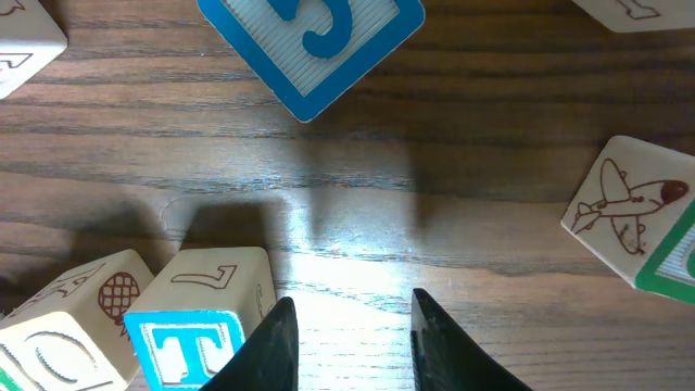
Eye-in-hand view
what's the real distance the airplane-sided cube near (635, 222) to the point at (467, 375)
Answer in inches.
2.3 in
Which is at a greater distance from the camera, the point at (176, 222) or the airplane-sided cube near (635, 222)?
the point at (176, 222)
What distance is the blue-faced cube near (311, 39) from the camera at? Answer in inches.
2.4 in
